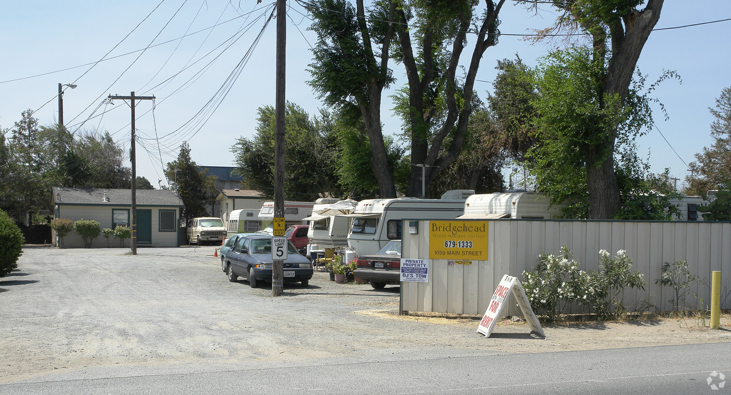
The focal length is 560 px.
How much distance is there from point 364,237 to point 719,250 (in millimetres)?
10647

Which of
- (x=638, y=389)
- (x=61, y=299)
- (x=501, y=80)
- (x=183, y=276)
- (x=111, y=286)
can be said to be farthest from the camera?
(x=501, y=80)

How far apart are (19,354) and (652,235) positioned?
1080 centimetres

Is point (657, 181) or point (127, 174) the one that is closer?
point (657, 181)

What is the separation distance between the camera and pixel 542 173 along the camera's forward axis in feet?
50.4

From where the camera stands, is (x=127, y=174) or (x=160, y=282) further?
(x=127, y=174)

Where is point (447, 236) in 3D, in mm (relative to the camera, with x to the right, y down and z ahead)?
(1533, 731, 10484)

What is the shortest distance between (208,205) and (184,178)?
12.0ft

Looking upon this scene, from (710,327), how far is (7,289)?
651 inches

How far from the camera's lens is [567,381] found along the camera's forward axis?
630cm

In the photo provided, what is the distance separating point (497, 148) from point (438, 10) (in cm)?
970

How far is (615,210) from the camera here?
1450cm

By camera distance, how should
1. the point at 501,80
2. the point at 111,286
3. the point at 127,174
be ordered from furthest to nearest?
1. the point at 127,174
2. the point at 501,80
3. the point at 111,286

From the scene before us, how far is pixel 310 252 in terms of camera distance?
864 inches

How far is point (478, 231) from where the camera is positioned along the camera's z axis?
10273 mm

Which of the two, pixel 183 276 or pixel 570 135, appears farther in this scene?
pixel 183 276

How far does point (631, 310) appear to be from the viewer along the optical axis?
10641mm

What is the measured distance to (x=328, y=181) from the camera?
3934 centimetres

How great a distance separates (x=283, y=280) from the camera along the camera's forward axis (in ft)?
50.0

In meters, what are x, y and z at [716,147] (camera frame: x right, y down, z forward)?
(26.65, -3.83, 42.69)

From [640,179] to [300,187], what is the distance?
27.1 metres

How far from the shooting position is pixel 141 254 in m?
28.6

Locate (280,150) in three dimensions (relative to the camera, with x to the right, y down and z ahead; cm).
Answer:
(-221, -122, 1466)
